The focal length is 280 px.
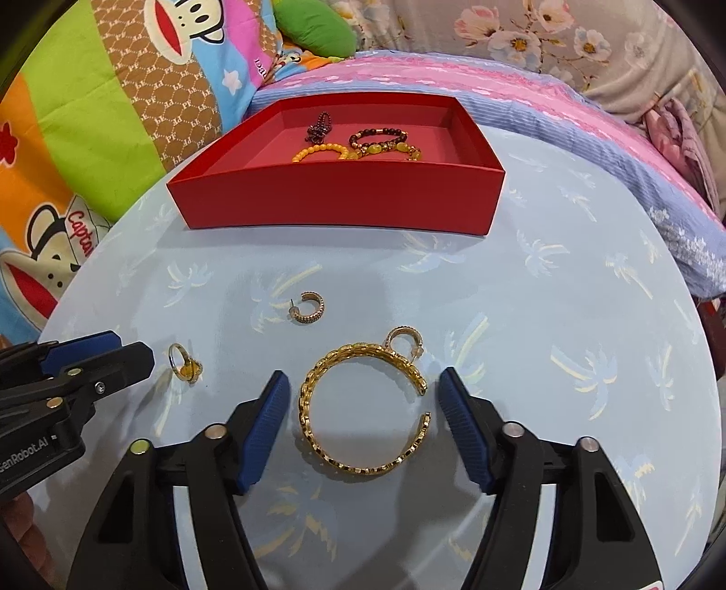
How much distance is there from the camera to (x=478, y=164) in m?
0.184

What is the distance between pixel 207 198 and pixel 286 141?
0.181 m

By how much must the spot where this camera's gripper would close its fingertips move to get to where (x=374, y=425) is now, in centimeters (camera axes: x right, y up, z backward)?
(0.3, -1.5, 1.7)

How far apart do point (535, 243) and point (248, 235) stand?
20.9cm

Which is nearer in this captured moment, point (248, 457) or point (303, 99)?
point (248, 457)

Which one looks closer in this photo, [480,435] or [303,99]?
[480,435]

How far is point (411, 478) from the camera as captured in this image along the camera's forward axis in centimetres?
9.8

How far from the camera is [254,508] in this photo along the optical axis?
91 millimetres

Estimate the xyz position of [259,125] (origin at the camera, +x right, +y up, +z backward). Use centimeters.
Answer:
(-12.7, 21.8, -27.4)

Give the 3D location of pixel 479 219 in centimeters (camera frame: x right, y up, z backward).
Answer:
(7.4, 5.5, -16.4)

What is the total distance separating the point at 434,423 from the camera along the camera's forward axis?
11.1 centimetres

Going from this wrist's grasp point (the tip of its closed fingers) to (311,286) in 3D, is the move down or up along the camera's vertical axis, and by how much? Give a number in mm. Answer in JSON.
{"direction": "up", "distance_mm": 47}

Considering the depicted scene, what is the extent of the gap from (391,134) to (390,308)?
0.826 ft

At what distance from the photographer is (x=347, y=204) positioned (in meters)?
0.170

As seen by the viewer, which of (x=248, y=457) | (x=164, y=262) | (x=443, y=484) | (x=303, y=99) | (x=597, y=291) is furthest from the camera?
(x=303, y=99)

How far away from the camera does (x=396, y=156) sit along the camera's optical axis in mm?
252

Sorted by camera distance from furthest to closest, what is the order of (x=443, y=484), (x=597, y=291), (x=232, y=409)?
(x=597, y=291)
(x=232, y=409)
(x=443, y=484)

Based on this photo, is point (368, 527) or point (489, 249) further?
point (489, 249)

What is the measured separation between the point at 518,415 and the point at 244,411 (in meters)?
0.115

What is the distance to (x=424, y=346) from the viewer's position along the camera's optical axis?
0.133 metres

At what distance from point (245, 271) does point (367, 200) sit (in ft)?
0.294

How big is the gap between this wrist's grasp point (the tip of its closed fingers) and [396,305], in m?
0.044

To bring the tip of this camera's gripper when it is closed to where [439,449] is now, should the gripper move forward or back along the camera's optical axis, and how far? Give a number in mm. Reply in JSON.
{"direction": "back", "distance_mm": 25}

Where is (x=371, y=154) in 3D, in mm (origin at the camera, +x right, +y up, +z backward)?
(7, 152, -257)

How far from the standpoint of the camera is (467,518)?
8.5cm

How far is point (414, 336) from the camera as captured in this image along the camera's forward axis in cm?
13.6
